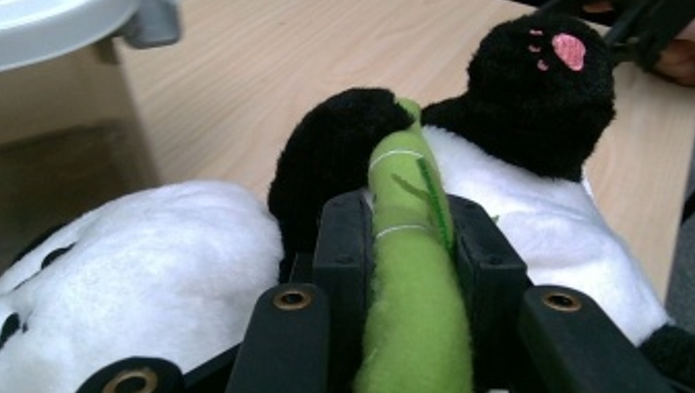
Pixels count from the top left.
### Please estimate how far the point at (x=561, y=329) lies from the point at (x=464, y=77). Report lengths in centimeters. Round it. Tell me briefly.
33 centimetres or so.

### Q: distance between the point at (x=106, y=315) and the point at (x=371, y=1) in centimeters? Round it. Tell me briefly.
About 43 centimetres.

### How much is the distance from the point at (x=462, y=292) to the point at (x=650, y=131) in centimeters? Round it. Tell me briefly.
Close to 32 centimetres.

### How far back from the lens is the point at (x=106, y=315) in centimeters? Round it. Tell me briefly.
About 9 centimetres from the camera.

